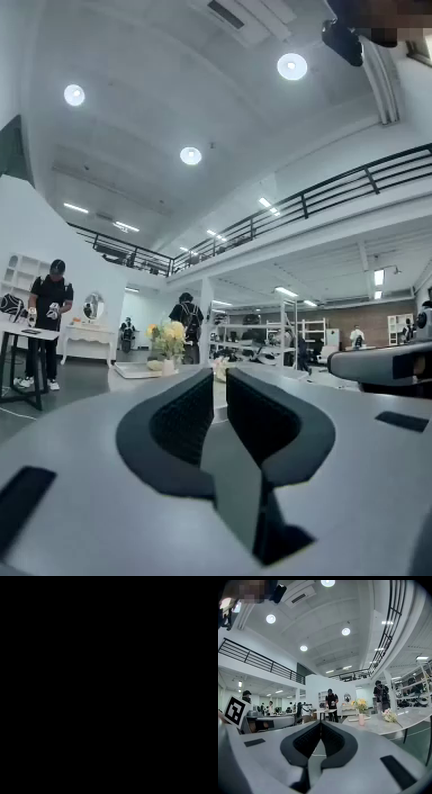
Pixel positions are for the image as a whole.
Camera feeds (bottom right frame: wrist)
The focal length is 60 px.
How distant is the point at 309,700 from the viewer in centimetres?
479.6

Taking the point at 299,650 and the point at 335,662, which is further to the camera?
the point at 335,662

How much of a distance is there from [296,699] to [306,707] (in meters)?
1.140

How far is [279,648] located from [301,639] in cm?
180.4

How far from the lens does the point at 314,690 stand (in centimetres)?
477.7

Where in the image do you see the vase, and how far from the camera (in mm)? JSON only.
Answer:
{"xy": [361, 719], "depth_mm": 582}

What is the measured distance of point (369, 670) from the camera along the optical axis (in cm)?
584.9

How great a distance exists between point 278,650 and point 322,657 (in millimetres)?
4069

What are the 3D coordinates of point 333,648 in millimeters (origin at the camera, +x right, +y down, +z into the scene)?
(806, -3505, 5278)

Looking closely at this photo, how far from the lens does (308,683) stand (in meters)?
5.179

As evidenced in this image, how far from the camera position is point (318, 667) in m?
7.631

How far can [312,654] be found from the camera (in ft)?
18.503

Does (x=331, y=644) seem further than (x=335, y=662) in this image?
No

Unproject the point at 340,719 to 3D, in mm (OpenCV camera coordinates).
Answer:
(923, 1907, 3495)

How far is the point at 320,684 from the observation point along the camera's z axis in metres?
4.697

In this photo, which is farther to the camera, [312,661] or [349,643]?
[312,661]

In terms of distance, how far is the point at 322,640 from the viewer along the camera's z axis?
4.425 m

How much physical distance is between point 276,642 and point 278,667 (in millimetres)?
2237
